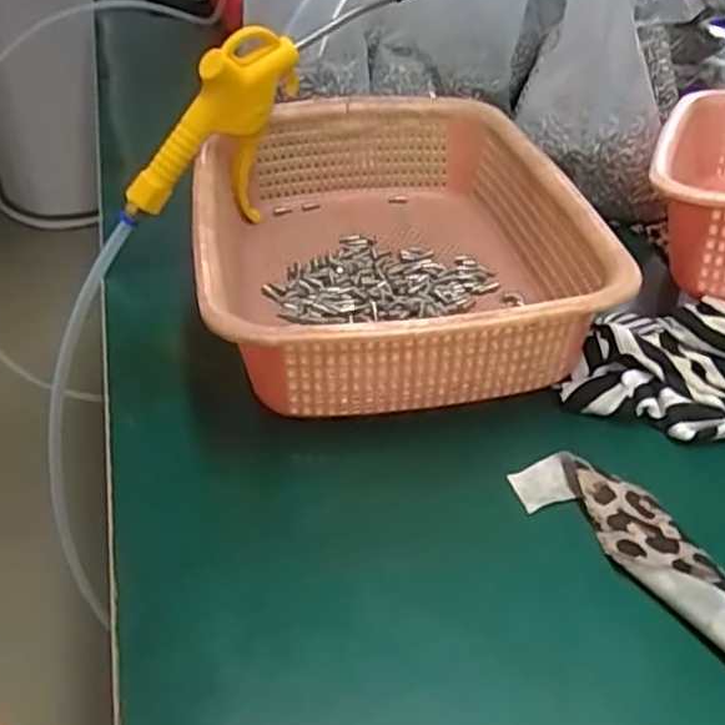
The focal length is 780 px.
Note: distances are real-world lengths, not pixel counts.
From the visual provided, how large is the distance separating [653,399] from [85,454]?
90.9cm

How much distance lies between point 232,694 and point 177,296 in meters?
0.311

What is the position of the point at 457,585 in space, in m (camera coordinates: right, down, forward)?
(0.040, 0.093, 0.325)

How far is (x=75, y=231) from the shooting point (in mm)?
2439

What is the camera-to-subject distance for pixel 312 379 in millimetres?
371

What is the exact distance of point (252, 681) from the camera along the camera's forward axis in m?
0.292

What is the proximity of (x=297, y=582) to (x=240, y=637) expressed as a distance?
32 millimetres

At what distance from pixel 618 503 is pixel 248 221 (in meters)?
0.338

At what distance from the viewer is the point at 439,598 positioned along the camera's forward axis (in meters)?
0.322

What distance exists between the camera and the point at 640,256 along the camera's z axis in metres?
0.574

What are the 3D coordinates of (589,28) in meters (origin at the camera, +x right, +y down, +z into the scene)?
(0.150, -0.221, 0.503)

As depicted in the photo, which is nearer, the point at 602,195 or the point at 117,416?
the point at 117,416

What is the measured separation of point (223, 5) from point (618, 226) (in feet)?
2.124

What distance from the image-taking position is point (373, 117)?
0.567 metres

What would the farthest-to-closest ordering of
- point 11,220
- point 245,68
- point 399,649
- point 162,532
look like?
point 11,220
point 245,68
point 162,532
point 399,649

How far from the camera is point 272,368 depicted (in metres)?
0.375

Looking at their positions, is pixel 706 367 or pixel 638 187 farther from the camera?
pixel 638 187

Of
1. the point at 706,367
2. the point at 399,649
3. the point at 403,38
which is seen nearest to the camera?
the point at 399,649

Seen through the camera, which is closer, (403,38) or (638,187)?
(638,187)

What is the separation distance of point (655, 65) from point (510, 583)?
1.723 ft

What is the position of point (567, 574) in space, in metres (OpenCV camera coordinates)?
(0.087, 0.090, 0.328)

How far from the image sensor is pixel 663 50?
2.263 ft

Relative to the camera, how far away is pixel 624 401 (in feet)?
1.297
